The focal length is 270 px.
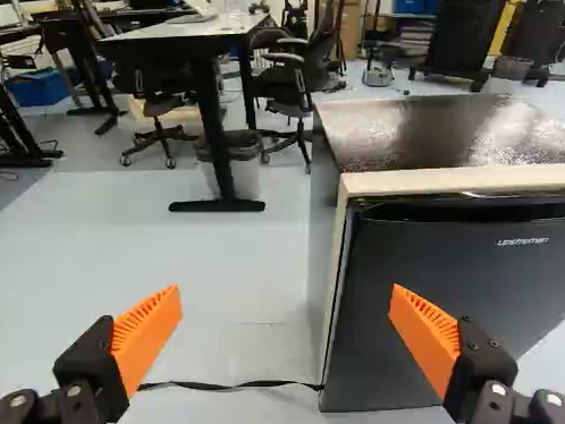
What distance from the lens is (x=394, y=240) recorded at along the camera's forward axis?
1.128 feet

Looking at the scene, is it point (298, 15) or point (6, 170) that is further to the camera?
point (298, 15)

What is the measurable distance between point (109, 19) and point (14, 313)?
162.7 centimetres

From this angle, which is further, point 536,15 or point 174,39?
point 536,15

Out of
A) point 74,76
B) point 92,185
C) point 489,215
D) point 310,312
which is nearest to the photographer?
point 489,215

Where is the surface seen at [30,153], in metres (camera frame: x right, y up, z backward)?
(-2.049, 0.471, -2.238)

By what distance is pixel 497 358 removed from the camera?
0.11m

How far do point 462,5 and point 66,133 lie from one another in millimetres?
4345

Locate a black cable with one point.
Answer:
(219, 387)

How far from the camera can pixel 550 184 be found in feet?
1.12

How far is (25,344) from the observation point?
39.03 inches

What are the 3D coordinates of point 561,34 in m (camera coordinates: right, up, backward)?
(3.305, 2.112, -3.149)

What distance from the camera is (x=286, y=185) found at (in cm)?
177.4

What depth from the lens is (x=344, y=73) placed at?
13.183 ft

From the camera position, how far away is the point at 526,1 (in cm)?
299.2

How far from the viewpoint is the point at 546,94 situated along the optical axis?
3159 mm

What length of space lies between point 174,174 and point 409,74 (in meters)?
3.64

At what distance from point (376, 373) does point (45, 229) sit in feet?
6.00
